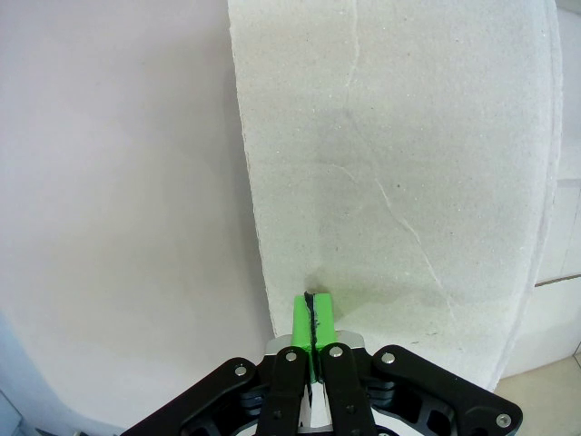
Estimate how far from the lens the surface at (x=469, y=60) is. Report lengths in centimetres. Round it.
Around 11 centimetres.
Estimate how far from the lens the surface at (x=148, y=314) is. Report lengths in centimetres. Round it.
Around 25 centimetres.
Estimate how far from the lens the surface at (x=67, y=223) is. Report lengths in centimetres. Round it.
Around 22 centimetres.
